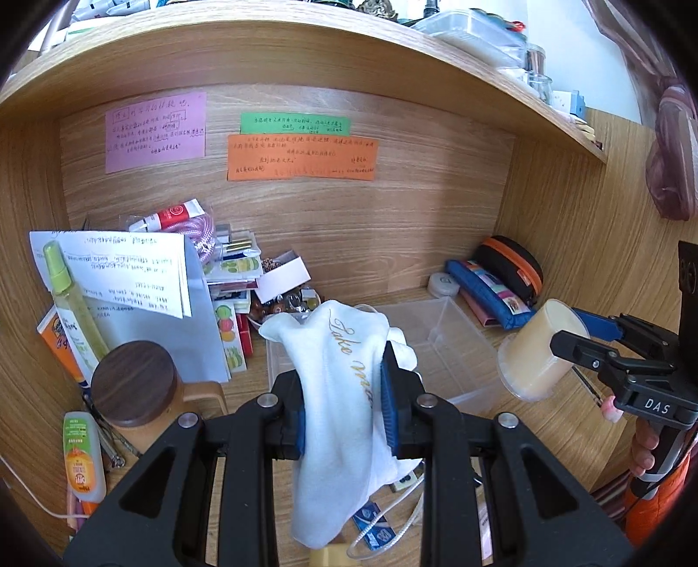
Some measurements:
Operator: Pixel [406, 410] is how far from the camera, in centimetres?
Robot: 7.4cm.
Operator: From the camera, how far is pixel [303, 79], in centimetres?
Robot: 23.8cm.
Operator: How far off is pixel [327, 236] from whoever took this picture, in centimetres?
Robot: 40.4cm.
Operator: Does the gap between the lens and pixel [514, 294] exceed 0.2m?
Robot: Yes.
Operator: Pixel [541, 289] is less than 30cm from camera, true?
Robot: No.
